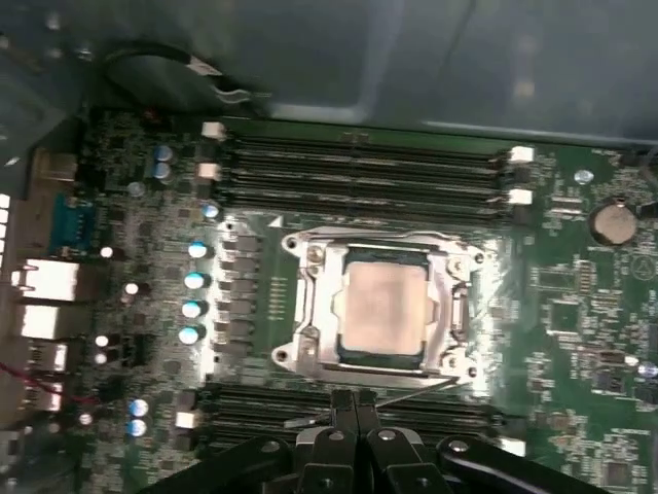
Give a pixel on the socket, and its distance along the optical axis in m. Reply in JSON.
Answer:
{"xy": [382, 359], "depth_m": 0.198}

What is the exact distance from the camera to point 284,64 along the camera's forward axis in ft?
0.543

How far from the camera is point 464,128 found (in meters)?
0.204

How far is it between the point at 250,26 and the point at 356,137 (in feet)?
0.266

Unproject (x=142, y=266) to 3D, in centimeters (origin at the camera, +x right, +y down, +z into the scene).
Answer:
(-9.2, 0.7, 20.4)

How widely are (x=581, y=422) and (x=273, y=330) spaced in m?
0.158

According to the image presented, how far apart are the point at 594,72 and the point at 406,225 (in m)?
0.097

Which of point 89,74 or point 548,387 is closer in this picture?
point 89,74

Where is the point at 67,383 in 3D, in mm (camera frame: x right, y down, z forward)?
(-122, 62, 190)

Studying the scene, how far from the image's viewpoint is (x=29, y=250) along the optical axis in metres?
0.180

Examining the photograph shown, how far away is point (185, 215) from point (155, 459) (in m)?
0.120

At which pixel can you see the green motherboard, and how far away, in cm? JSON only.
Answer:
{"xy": [576, 308], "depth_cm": 20.3}

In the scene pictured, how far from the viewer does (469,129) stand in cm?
20.5

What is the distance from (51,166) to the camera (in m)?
0.182

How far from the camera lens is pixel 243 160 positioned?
0.205 meters

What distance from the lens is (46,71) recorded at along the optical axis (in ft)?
0.480

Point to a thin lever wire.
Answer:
(422, 391)

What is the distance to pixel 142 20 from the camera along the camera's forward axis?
14.1 centimetres

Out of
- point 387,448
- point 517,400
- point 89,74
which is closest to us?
point 387,448

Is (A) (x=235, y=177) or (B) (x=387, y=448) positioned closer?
(B) (x=387, y=448)
